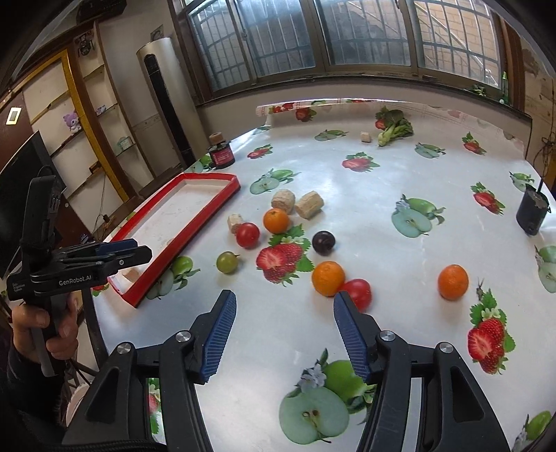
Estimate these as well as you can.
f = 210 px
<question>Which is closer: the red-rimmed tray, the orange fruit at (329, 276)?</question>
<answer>orange fruit</answer>
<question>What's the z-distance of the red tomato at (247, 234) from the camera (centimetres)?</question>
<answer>27.4</answer>
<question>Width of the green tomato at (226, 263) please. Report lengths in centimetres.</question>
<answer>2.7</answer>
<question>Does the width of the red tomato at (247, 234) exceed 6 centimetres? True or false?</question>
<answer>False.</answer>
